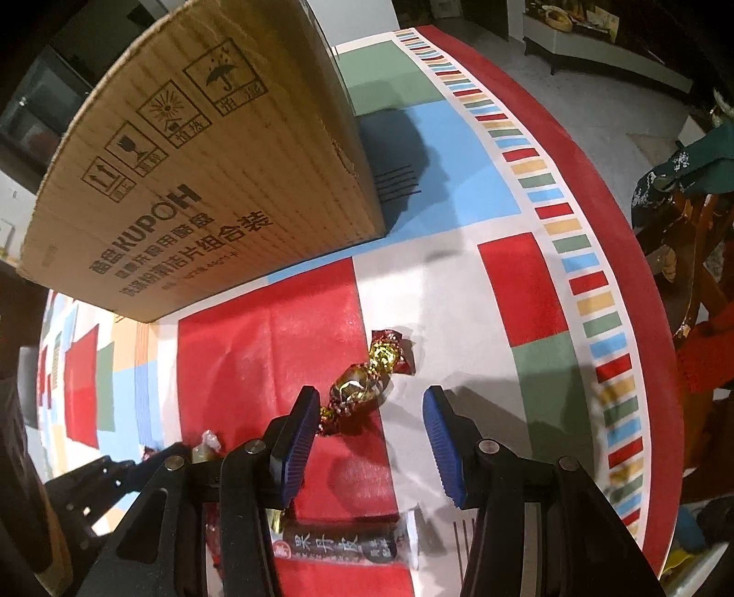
[request] I need to know which of the spot at pixel (353, 436) and the spot at pixel (394, 117) is farther from the camera.
[reply] The spot at pixel (394, 117)
[request] How far apart, point to point, are the spot at pixel (230, 432) and the spot at pixel (590, 207)? Roughly is fine. Write numbers in words.
[reply] Twenty-eight centimetres
[request] distance from the spot at pixel (353, 436) to the spot at pixel (568, 312)? Roughly is fine. Write numbers in words.
[reply] Thirteen centimetres
[request] Compute the depth of the spot at pixel (230, 432) in camera coordinates. Roughly is fine. Write numbers in words.
[reply] Sixteen centimetres
[request] Looking at this photo, what's the depth of the spot at pixel (590, 207)? Roughly is fine. Write numbers in words.
[reply] Thirteen centimetres
[request] how much deeper in the frame is the spot at pixel (536, 189) than the spot at pixel (568, 312)
Roughly is fine. Write numbers in words.
[reply] Two centimetres
[request] Tell me how far into the scene the spot at pixel (510, 348) sits, measured from the camera. Roughly is fine. Write numbers in words.
[reply] Thirteen centimetres
